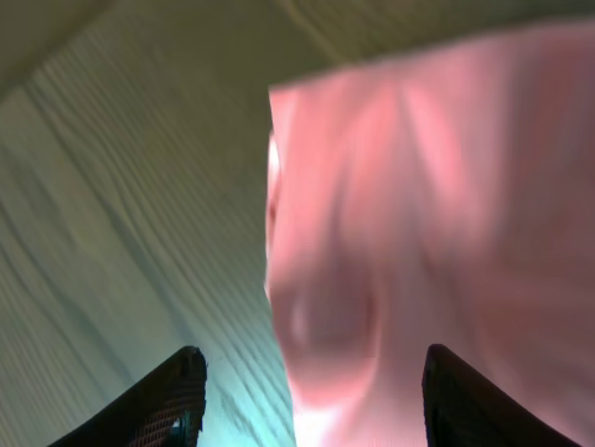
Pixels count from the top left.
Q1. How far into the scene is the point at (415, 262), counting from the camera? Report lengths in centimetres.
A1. 22.6 cm

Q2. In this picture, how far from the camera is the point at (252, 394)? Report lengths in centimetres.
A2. 25.3 cm

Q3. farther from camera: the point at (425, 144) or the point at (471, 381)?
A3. The point at (425, 144)

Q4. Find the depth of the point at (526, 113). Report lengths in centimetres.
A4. 21.6 cm

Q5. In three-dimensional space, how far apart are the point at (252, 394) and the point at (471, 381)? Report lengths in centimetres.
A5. 20.5 cm

